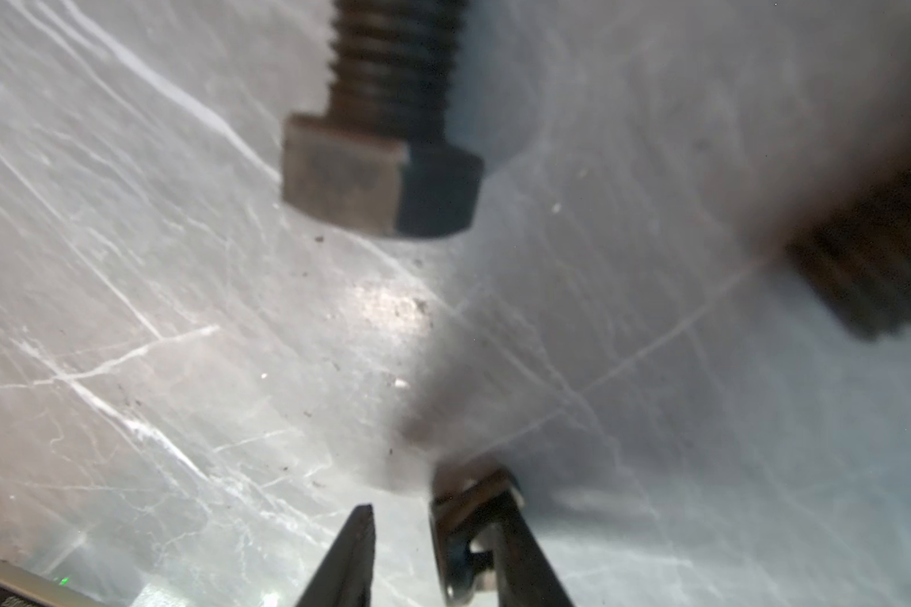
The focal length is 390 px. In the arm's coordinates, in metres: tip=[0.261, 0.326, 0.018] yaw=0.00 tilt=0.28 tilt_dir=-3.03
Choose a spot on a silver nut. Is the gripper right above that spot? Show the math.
Silver nut: pixel (456, 547)
Where the gripper would land: (438, 528)
Error right in the image ≈ 0.006 m
Error up in the image ≈ -0.001 m
Image right, in the arm's axes = (cos(yaw), sin(yaw)) = (cos(0.00), sin(0.00)) = (1.000, 0.000)
Image up, in the arm's axes = (-sin(yaw), cos(yaw)) = (0.000, 1.000)
Move = error right * image right + error up * image up = 0.006 * (1.000, 0.000) + (-0.001) * (0.000, 1.000) = (0.006, -0.001) m
Target = tip + move = (0.261, 0.326) + (0.006, -0.001) = (0.267, 0.325) m
Distance to move = sqrt(0.006^2 + (-0.001)^2) = 0.006 m
Lined up (within 0.02 m)? 0.006 < 0.02, so yes
